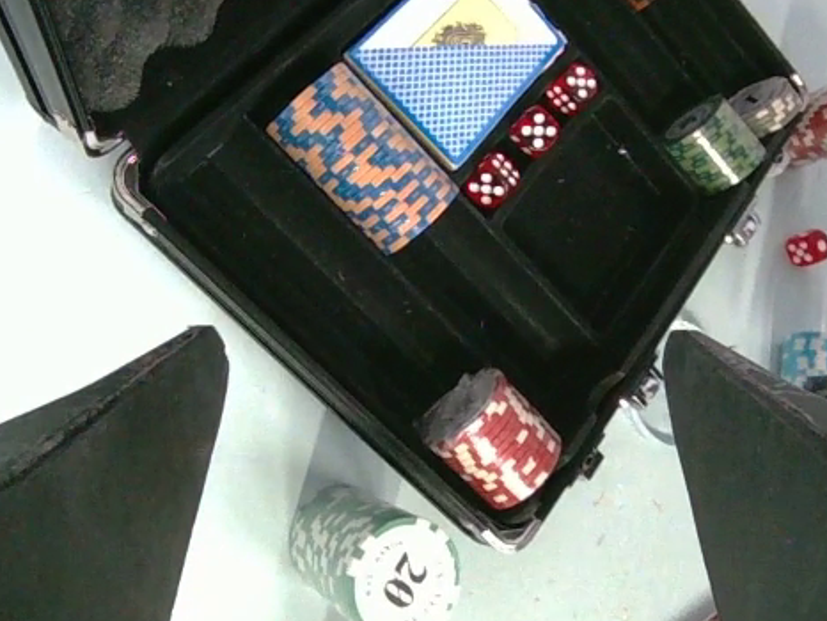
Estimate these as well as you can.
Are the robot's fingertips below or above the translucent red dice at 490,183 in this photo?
below
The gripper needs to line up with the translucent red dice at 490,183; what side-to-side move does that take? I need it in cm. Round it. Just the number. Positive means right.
+2
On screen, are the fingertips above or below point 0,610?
above
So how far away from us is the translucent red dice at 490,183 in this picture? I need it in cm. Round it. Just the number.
33
